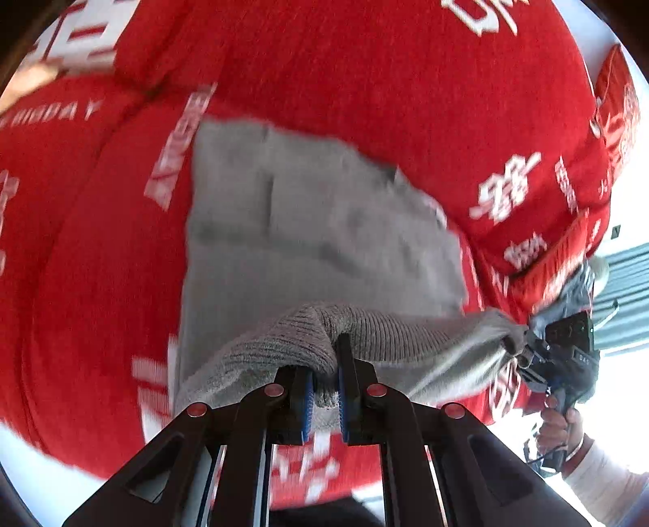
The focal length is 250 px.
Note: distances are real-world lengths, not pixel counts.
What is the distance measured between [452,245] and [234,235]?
0.40 metres

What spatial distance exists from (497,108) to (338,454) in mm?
567

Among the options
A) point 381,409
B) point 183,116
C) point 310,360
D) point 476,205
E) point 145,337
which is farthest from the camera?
point 476,205

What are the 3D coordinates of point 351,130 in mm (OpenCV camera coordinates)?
(40, -231, 350)

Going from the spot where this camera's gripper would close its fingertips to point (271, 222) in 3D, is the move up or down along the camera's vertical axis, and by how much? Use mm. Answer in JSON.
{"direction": "up", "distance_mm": 92}

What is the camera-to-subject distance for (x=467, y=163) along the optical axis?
0.38 m

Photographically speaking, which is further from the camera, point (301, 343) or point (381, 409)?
point (301, 343)

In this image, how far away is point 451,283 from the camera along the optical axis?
1.323ft

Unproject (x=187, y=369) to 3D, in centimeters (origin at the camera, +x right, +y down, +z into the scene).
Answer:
(-11.5, 7.9, 17.5)

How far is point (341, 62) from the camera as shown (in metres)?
0.24

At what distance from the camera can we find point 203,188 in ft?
0.78

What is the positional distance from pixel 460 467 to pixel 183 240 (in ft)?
0.84

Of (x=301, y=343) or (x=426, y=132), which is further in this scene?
(x=426, y=132)

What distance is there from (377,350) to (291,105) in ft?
1.16

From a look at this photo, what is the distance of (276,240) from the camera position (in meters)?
0.26

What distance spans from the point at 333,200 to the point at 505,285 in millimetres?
683

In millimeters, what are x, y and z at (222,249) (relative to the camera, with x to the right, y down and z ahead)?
(-100, -26, 229)

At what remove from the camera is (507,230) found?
577mm

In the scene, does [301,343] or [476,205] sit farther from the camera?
[476,205]

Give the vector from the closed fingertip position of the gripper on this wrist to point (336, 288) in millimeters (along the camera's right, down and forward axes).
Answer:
(12, -20, 146)

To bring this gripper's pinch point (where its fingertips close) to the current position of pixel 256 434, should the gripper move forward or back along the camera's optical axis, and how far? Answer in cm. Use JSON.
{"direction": "back", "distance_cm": 7.1}

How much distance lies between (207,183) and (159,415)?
0.24 metres

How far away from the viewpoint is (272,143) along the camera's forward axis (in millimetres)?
306

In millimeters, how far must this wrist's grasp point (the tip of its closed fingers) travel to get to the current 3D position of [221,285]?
131

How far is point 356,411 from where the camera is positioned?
0.245 ft

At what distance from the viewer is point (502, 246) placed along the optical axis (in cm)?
61.7

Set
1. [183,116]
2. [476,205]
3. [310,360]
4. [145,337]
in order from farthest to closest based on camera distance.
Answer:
[476,205] → [183,116] → [145,337] → [310,360]
